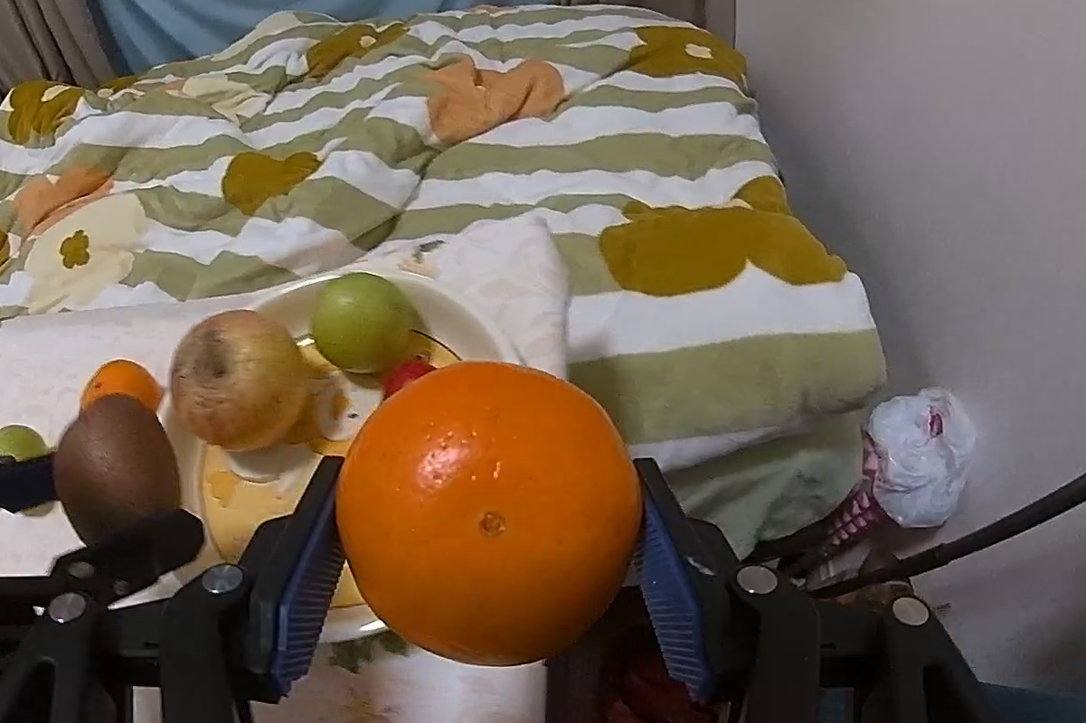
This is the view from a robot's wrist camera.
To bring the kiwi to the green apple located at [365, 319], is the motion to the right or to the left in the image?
right
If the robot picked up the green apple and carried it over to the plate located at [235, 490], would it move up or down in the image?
down
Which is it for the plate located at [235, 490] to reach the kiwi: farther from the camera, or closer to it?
closer
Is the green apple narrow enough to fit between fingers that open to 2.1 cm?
No.
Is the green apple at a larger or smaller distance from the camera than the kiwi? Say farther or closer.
farther
